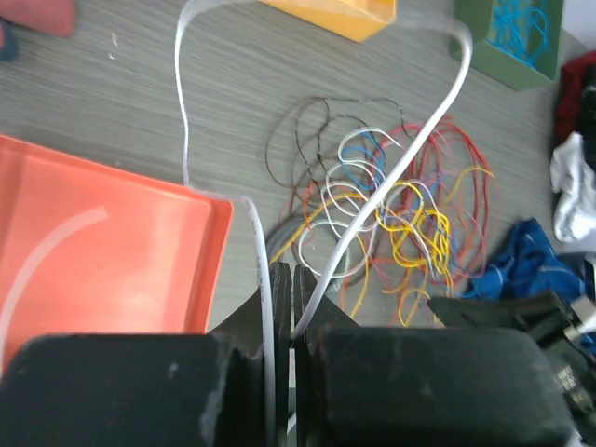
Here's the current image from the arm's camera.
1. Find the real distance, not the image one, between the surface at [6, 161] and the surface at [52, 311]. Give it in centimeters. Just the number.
13.6
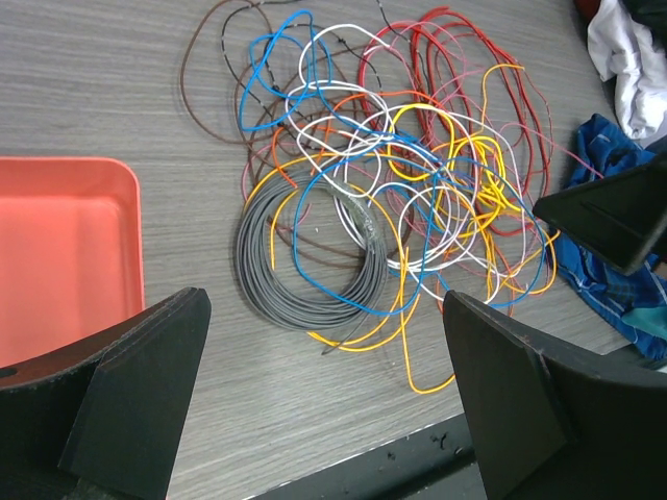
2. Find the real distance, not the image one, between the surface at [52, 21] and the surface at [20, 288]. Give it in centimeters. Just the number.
16.8
